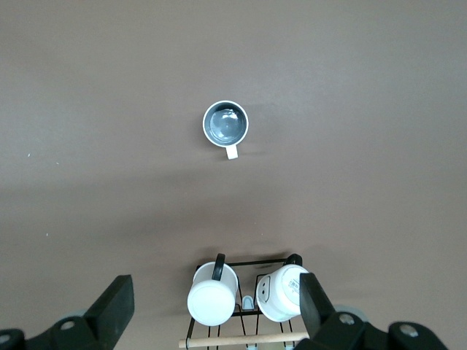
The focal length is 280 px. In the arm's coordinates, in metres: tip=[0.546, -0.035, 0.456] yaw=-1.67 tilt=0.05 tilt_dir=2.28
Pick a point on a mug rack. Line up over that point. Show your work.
Mug rack: pixel (287, 337)
Spot straight below the gripper: (235, 171)
Offset right in the image ≈ 0.089 m
Offset up in the image ≈ -0.256 m
Image right, in the arm's axes = (cos(yaw), sin(yaw)) = (cos(-1.67), sin(-1.67)) = (-0.099, -0.995)
Image up, in the arm's axes = (-sin(yaw), cos(yaw)) = (0.995, -0.099)
Move = offset right × image right + offset up × image up = 0.089 × (-0.099, -0.995) + (-0.256) × (0.995, -0.099) = (-0.264, -0.063) m
Goal = tip + move = (0.546, -0.035) + (-0.264, -0.063) = (0.282, -0.098) m
Length of the move = √((-0.264)² + (-0.063)²) = 0.271 m
Lined up already (within 0.02 m)? 0.271 ≥ 0.02, so no
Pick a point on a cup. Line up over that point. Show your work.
Cup: pixel (213, 292)
Spot straight below the gripper: (235, 171)
Offset right in the image ≈ -0.038 m
Offset up in the image ≈ -0.195 m
Image right, in the arm's axes = (cos(yaw), sin(yaw)) = (cos(-1.67), sin(-1.67)) = (-0.099, -0.995)
Image up, in the arm's axes = (-sin(yaw), cos(yaw)) = (0.995, -0.099)
Move = offset right × image right + offset up × image up = -0.038 × (-0.099, -0.995) + (-0.195) × (0.995, -0.099) = (-0.190, 0.057) m
Goal = tip + move = (0.546, -0.035) + (-0.190, 0.057) = (0.356, 0.022) m
Length of the move = √((-0.190)² + 0.057²) = 0.198 m
Lined up already (within 0.02 m)? 0.198 ≥ 0.02, so no
